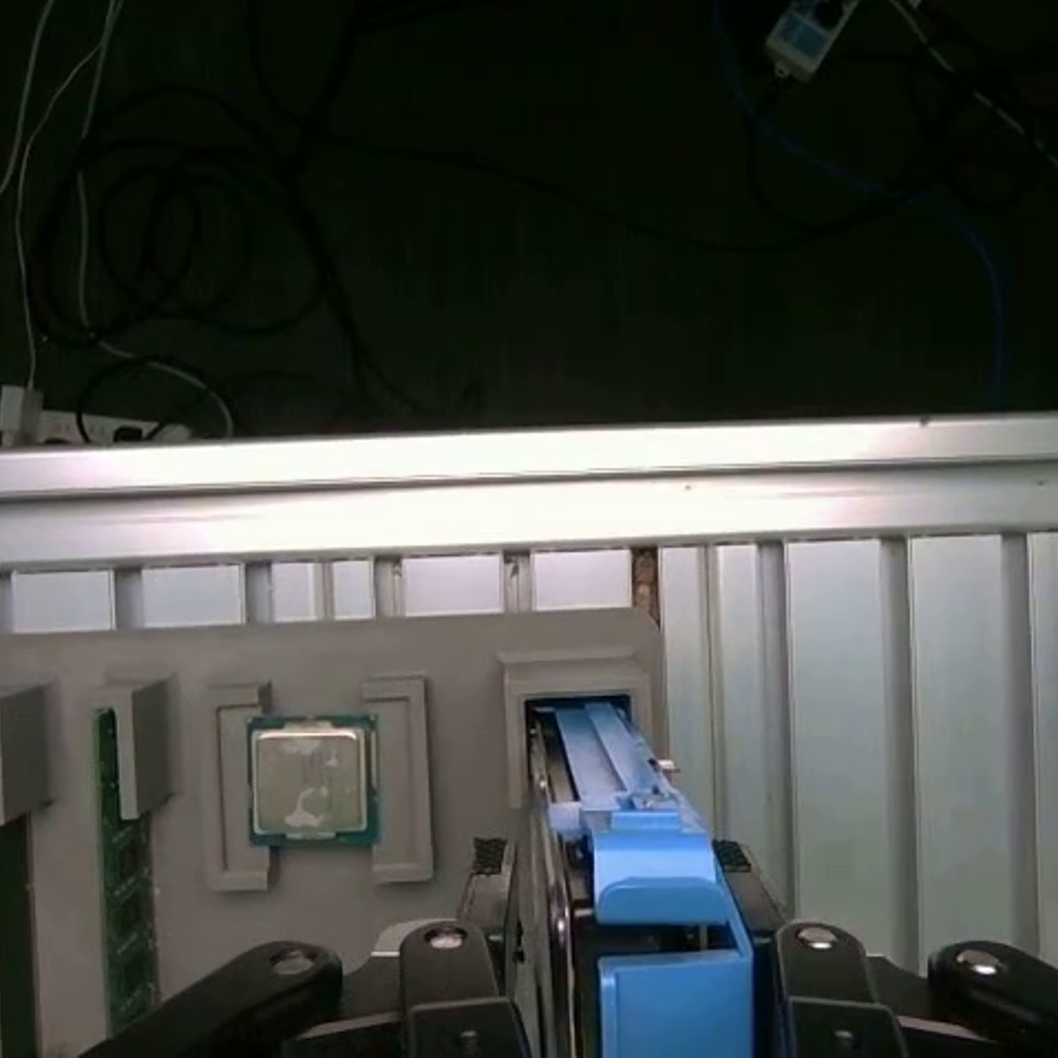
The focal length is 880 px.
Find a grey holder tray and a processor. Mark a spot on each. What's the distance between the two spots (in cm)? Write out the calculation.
Grey holder tray: pixel (458, 663), depth ≈ 26.2 cm
Processor: pixel (312, 780), depth ≈ 24.8 cm
Difference across the image ≈ 5.1 cm
Depth difference = 26.2 - 24.8 = 1.4 cm
Total distance = √(difference across the image² + depth difference²) = √(5.1² + 1.4²) = 5.3 cm
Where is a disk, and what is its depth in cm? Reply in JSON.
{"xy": [621, 847], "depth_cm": 12.1}
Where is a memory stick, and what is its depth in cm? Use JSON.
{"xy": [127, 884], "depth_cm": 24.1}
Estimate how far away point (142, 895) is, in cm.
25.1
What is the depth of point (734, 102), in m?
1.112
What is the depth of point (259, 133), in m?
1.087
